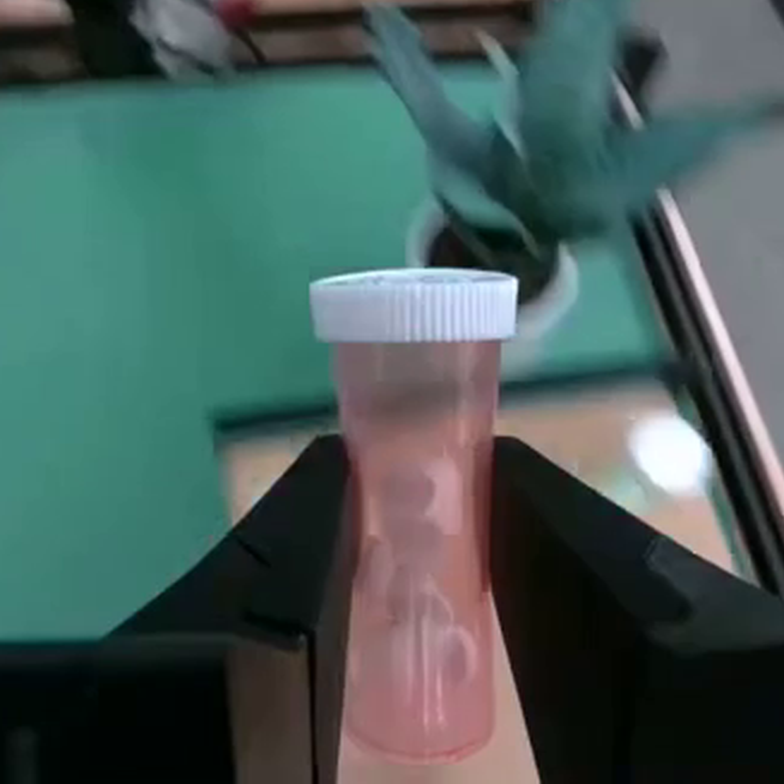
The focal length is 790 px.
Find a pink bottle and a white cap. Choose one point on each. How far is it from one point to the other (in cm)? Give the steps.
Pink bottle: at (415, 569), depth: about 10.0 cm
White cap: at (415, 303), depth: about 9.2 cm
Difference in the image plane: about 3.3 cm
Depth difference = 10.0 - 9.2 = 0.8 cm
Distance = sqrt(difference in the image plane^2 + depth difference^2) = sqrt(3.3^2 + 0.8^2) = 3.4 cm
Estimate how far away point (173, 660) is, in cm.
3.6
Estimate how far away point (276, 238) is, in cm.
53.5
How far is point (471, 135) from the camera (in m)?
0.40
